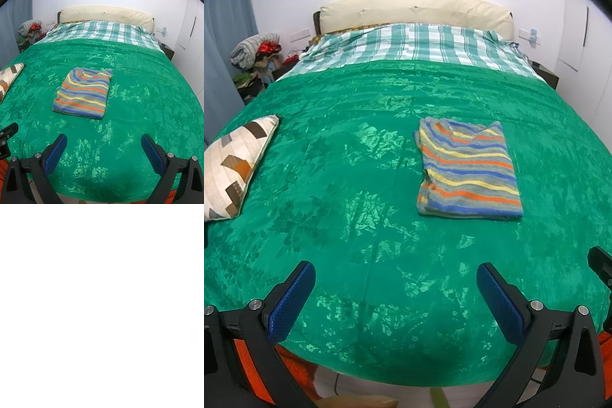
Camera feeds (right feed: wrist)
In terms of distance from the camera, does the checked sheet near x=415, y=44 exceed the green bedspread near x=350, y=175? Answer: Yes.
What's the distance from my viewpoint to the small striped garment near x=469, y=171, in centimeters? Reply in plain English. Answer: Depth: 34.1 cm.
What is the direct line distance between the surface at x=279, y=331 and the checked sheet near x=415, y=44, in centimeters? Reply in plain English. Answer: Close to 148.8 cm.
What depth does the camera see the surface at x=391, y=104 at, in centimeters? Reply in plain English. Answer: Estimated at 51.1 cm.
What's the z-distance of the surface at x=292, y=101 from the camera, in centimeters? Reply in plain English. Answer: About 61.1 cm.
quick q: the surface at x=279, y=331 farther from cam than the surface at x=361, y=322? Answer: No.
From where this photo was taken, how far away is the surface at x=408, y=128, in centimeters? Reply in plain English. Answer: The camera is 43.9 cm from the surface at x=408, y=128.
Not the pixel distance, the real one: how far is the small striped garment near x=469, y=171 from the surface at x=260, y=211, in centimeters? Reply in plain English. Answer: approx 42.7 cm
